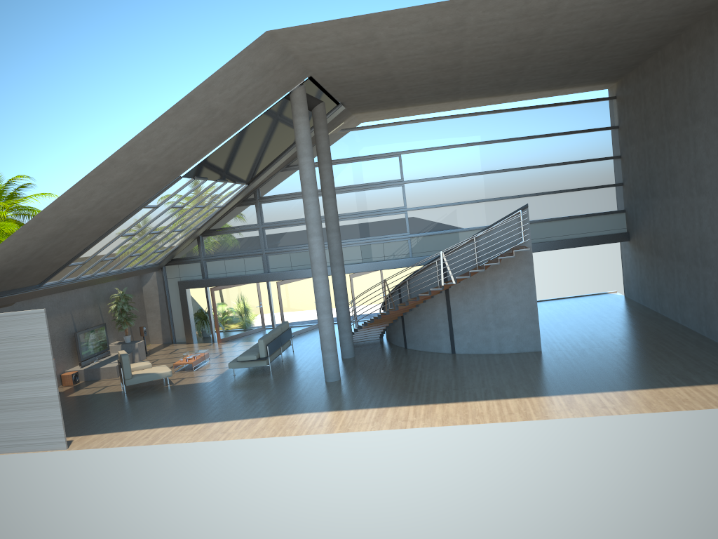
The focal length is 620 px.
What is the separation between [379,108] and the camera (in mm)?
19654

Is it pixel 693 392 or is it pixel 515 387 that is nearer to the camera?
pixel 693 392

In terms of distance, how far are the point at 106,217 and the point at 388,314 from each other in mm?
7242

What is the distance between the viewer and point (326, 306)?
48.0ft

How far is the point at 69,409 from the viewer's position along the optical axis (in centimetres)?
1507

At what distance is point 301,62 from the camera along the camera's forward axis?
1294 centimetres

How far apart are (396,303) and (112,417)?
7.87 m

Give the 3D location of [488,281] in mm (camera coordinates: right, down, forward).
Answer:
(3211, 305, 15433)

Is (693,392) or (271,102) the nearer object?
(693,392)

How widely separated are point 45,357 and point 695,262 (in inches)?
574

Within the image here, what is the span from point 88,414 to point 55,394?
2679 mm

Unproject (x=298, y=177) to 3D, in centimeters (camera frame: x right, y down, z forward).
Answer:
(-203, -307, 2085)

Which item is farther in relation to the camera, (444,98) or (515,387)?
(444,98)

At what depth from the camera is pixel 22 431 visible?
1212cm

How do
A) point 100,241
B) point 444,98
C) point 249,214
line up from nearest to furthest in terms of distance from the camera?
point 100,241 → point 444,98 → point 249,214

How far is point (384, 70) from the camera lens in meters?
14.6

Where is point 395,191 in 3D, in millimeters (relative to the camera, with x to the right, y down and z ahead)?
(1213, -2554, 20494)

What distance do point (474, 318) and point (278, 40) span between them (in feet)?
27.0

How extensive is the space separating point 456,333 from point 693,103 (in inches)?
302

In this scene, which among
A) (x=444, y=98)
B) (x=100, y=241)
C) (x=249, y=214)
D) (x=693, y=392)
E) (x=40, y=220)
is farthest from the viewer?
(x=249, y=214)

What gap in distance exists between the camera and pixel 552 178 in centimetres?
2048

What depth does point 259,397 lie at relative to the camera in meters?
14.1

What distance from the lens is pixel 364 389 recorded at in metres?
13.8
